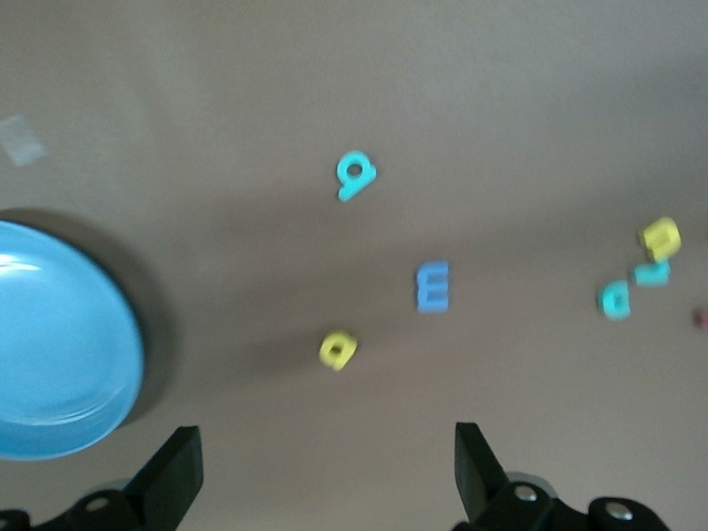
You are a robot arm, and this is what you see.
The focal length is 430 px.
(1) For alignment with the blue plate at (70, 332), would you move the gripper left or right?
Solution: left
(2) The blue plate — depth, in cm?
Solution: about 33.7 cm
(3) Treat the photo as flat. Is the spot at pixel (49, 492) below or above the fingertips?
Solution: below
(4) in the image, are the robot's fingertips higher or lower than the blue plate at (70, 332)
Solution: lower
